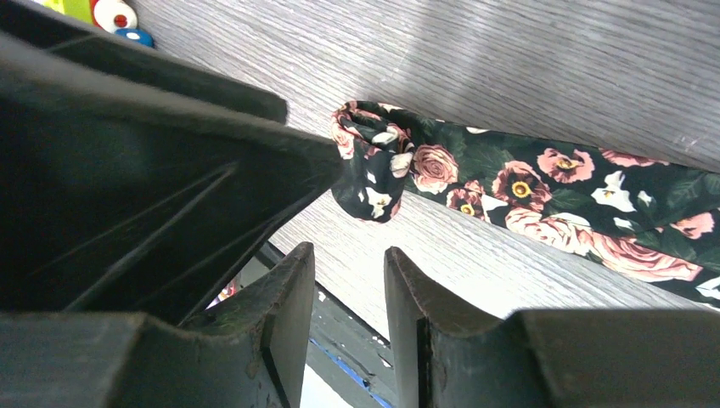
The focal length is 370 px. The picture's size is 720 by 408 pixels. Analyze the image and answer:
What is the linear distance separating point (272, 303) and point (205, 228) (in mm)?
25

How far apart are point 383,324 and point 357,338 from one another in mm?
37

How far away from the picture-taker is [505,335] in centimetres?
3.8

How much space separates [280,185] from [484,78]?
4.03 inches

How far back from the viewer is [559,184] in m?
0.14

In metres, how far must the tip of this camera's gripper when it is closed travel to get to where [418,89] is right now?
0.08

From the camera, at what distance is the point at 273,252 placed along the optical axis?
1.016 feet

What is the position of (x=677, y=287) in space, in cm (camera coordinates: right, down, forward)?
(11.7, 2.9, 13.2)

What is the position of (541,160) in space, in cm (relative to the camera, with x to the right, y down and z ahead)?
(7.1, -1.8, 13.9)

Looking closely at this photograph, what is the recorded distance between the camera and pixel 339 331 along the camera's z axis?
29.5 cm

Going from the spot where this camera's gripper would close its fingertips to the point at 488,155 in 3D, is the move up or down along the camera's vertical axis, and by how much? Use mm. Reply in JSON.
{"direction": "up", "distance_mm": 40}

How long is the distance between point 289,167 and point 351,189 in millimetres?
70

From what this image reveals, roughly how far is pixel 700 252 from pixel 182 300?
0.16m

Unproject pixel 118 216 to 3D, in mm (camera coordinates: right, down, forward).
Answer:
(-48, 2, 74)

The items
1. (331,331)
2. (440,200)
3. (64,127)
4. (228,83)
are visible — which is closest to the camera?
(64,127)

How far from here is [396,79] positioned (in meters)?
0.18

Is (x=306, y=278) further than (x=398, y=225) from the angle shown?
No

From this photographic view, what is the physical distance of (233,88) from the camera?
0.11 meters

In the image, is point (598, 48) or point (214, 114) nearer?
point (214, 114)

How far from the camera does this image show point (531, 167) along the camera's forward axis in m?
0.14

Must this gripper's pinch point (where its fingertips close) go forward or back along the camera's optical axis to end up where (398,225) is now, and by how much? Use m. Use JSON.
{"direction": "forward", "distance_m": 0.063}

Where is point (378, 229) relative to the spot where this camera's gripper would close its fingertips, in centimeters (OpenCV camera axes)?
(1.7, -0.6, 7.4)

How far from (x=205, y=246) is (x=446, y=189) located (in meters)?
0.12

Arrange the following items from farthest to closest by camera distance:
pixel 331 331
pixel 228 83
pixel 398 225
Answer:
pixel 331 331 → pixel 398 225 → pixel 228 83

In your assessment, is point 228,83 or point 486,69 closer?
point 228,83

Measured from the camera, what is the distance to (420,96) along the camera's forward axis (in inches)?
6.77

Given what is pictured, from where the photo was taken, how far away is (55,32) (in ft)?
0.28
